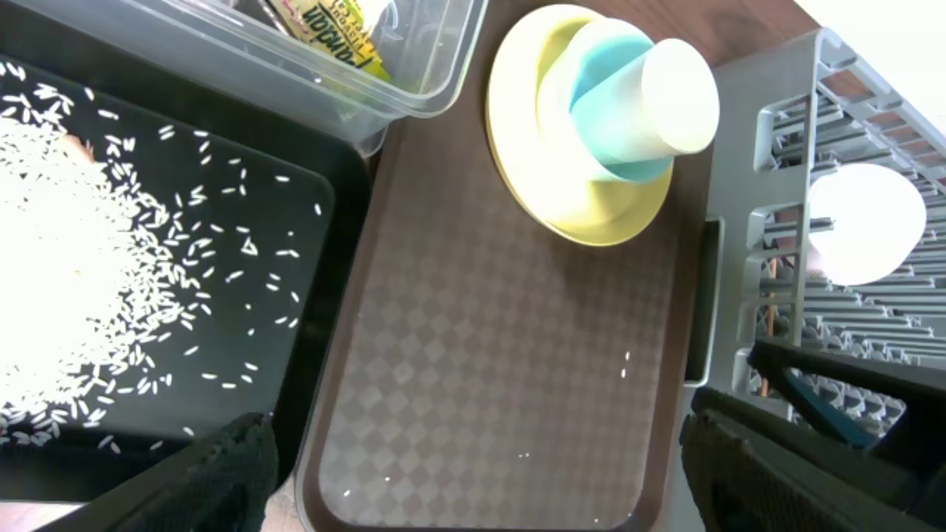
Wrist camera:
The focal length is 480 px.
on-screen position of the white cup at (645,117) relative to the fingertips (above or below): above
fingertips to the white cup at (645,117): right by 0.11m, up by 0.02m, forward by 0.24m
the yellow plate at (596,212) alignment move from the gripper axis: right by 0.09m, down by 0.06m
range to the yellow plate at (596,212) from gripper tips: 0.31m
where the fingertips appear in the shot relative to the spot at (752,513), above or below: above
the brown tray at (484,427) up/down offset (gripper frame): down by 0.17m
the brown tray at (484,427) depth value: 0.33m
